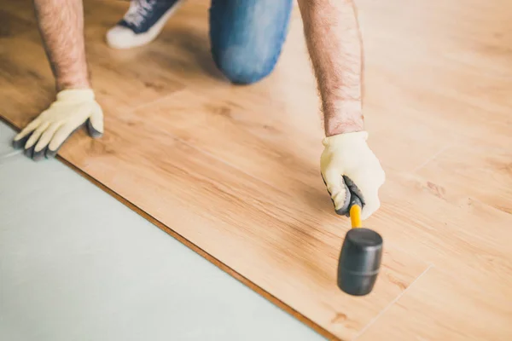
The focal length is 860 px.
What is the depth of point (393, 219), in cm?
150.2
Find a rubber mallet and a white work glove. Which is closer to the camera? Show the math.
Rubber mallet: pixel (359, 255), depth ≈ 126.7 cm
White work glove: pixel (352, 172), depth ≈ 151.8 cm
Comparison: 126.7 < 151.8
Answer: rubber mallet
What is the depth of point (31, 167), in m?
1.628
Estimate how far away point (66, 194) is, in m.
1.552
